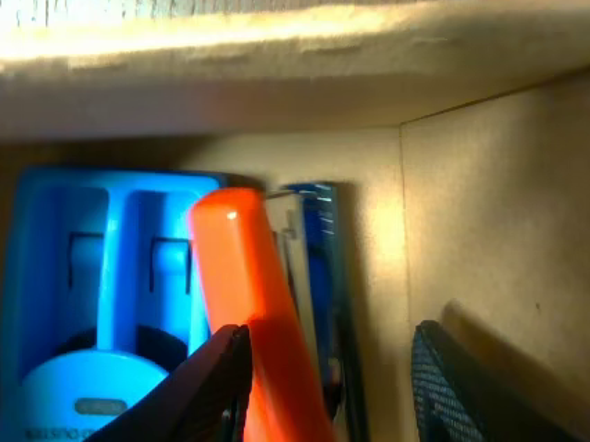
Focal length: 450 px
Question: In the wrist-mounted camera's picture, how far above or below the tool's aim does the red highlighter at pixel x=247, y=297 appear? Roughly is fine.
Answer: 6 mm up

Question: How far should the end effector advance along its axis to be level with the red highlighter at pixel x=247, y=297? Roughly is fine.
Answer: about 12 mm

Question: How far should the hand move laterally to line up with the red highlighter at pixel x=247, y=297? Roughly is fine.
Answer: 19 mm left

